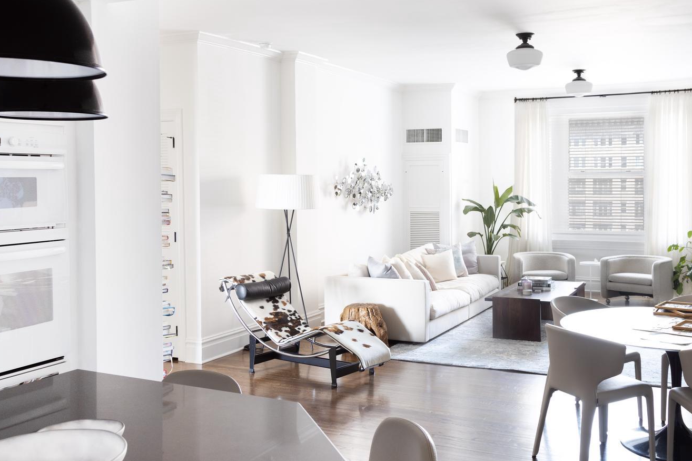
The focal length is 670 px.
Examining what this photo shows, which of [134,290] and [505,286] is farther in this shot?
[505,286]

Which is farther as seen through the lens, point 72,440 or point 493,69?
point 493,69

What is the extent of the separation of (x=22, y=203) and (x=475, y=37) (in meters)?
3.94

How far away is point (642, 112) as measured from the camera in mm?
8737

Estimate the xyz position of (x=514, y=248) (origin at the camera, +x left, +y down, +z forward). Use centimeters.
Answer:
(-245, 26, 960)

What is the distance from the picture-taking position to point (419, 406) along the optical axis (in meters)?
4.58

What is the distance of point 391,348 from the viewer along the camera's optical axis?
20.7 feet

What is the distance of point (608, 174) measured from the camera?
29.8ft

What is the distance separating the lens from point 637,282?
774 cm

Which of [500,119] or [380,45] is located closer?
[380,45]

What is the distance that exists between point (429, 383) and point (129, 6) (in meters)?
3.29

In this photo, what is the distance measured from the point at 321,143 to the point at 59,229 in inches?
154

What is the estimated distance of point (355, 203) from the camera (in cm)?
785

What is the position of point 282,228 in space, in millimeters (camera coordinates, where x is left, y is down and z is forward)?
(620, -23, 6723)

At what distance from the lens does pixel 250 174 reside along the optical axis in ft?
20.8

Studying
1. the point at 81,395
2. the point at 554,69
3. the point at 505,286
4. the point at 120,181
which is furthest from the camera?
the point at 505,286

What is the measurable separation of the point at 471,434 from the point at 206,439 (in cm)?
262

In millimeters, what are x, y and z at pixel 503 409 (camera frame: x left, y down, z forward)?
(-1046, 1184, 4468)

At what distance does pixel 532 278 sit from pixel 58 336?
17.6 feet

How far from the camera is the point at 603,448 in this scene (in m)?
3.75

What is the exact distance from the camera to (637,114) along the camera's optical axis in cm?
879

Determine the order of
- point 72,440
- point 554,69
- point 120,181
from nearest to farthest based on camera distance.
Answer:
point 72,440, point 120,181, point 554,69

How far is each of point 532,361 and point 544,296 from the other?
115cm
